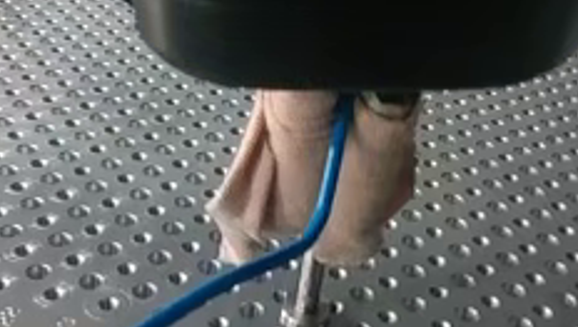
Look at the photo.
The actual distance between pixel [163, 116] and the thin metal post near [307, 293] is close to 0.165 m.
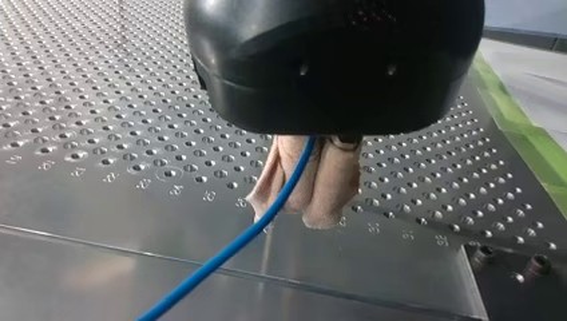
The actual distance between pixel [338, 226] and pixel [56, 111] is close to 0.223 m.
